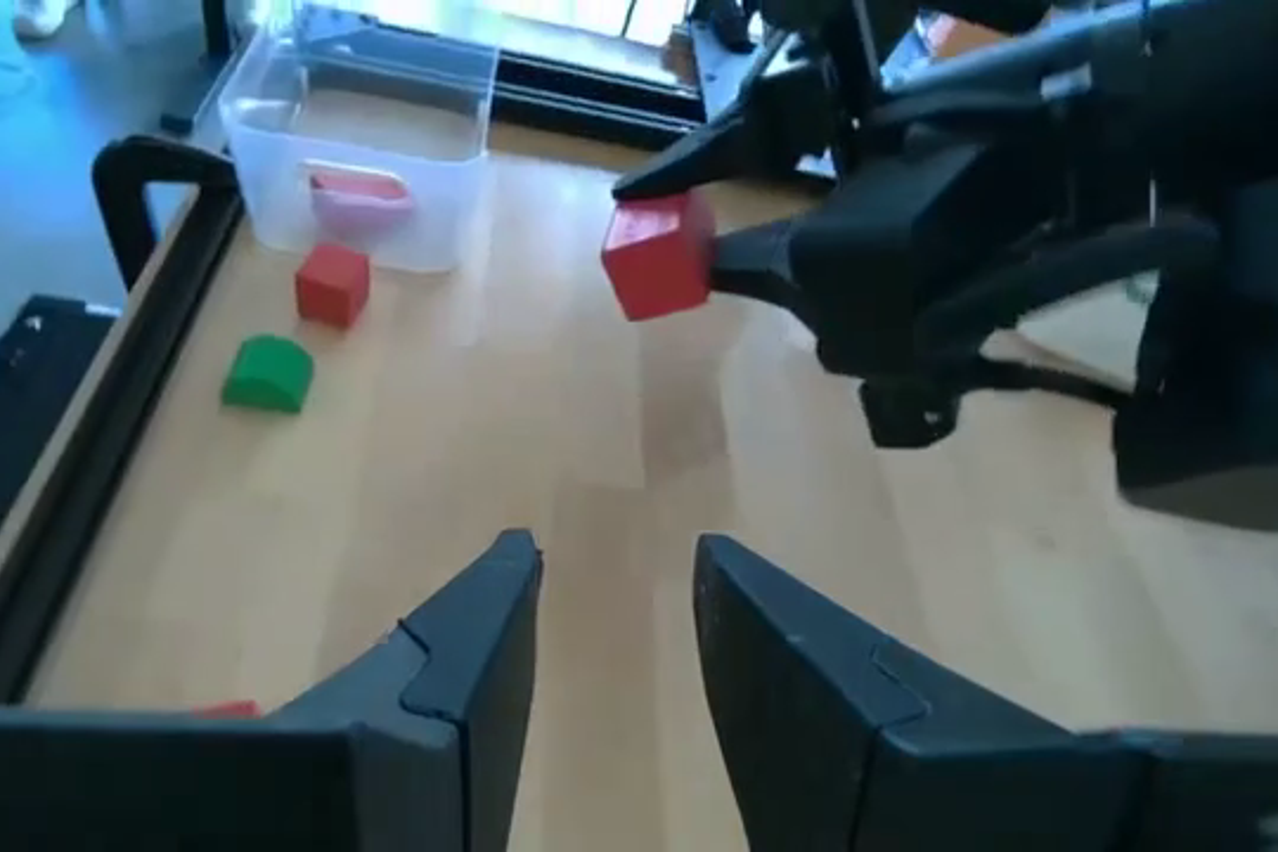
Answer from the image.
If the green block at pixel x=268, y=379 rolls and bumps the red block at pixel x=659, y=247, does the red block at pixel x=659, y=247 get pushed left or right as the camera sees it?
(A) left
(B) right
B
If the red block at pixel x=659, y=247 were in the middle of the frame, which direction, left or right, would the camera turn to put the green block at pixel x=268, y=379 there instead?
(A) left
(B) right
A
